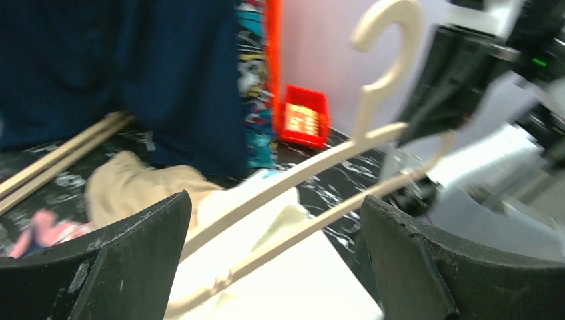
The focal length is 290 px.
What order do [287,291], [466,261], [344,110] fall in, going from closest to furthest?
[466,261]
[287,291]
[344,110]

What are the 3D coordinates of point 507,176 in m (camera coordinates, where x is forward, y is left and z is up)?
(0.771, -0.624, -0.037)

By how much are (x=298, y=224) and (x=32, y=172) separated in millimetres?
455

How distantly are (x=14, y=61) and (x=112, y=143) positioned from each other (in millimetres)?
206

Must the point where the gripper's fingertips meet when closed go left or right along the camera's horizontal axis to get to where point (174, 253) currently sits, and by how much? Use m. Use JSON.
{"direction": "left", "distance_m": 0.043}

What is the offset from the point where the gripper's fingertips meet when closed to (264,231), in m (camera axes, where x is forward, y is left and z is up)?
(0.287, 0.016, -0.085)

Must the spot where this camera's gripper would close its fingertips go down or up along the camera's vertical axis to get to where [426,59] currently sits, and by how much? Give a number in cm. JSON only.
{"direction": "up", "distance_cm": 12.8}

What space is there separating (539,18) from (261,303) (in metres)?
0.464

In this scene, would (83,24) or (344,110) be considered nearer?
(83,24)

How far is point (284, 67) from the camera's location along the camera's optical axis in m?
0.848

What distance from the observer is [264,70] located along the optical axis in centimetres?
54.4

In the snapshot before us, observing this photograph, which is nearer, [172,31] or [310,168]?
[310,168]

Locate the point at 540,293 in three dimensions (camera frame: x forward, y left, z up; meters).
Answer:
(0.049, -0.046, -0.023)

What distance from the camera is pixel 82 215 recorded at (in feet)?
1.584

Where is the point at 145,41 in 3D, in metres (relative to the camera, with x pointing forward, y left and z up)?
(0.462, 0.213, 0.197)

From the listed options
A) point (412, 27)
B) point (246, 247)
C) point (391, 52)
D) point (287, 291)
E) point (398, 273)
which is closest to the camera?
point (398, 273)

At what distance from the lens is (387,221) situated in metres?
0.110

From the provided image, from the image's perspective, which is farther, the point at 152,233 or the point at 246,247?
the point at 246,247

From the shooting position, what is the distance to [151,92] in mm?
527

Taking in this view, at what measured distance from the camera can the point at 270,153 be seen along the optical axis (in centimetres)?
65.0

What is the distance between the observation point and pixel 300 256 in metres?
0.516

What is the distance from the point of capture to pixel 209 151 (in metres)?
0.606

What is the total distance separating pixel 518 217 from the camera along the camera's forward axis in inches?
31.13

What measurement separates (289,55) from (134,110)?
45.6 centimetres

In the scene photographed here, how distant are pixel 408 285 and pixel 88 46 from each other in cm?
57.8

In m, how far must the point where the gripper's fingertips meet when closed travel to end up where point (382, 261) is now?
0.060

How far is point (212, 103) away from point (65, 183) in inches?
11.97
